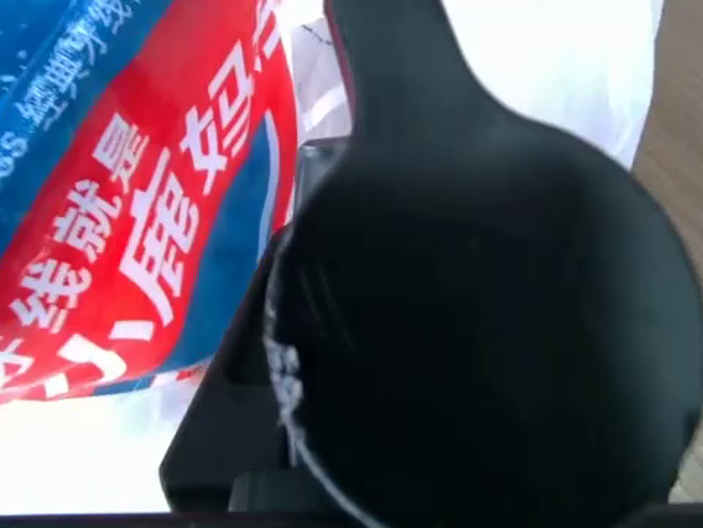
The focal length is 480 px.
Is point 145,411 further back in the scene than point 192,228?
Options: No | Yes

Yes

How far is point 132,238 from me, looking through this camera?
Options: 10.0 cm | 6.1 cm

10.0 cm

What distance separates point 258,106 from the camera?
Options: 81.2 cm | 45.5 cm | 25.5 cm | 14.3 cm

14.3 cm

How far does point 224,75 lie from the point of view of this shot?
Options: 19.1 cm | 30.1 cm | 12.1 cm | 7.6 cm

12.1 cm

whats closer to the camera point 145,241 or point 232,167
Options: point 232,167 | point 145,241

point 145,241

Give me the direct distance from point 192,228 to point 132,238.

2.5 cm.

